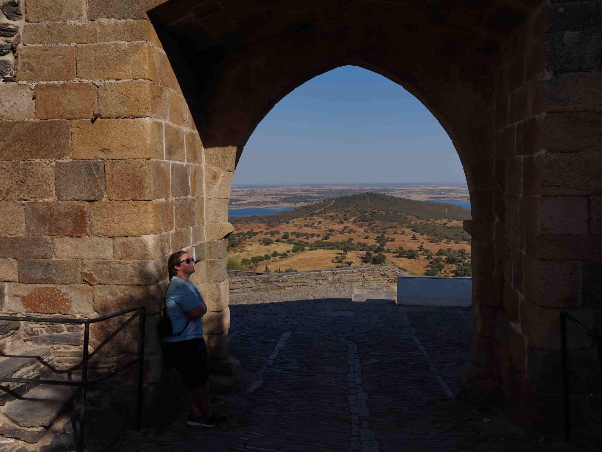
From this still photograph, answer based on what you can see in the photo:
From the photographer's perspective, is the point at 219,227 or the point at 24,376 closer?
the point at 24,376

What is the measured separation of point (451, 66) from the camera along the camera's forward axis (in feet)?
15.3

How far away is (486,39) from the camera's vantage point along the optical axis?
14.2ft

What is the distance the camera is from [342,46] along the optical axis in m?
4.86

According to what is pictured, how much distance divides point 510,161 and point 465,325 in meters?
5.91

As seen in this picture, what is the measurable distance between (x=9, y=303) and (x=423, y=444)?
3630 millimetres

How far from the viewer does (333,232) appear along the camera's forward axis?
140 ft

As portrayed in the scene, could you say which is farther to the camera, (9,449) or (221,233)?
(221,233)

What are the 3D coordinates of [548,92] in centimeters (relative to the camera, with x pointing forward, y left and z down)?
(341, -179, -96)

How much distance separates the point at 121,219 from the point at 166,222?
374 millimetres

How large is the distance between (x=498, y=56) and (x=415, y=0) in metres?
1.06

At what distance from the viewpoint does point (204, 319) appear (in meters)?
5.08

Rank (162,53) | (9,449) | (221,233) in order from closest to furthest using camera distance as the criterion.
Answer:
(9,449) < (162,53) < (221,233)

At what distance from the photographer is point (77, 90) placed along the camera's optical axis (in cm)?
379

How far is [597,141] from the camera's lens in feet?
11.1

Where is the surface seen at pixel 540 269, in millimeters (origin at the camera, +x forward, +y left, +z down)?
(3495, -1780, 320)

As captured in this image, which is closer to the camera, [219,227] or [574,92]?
[574,92]

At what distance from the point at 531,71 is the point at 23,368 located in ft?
15.0

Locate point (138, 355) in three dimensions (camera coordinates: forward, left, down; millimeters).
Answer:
(3887, 1329, 1061)

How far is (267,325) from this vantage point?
30.9 ft

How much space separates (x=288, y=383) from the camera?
5529 mm

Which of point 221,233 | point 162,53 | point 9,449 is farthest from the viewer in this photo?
point 221,233

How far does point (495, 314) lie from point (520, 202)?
128 centimetres
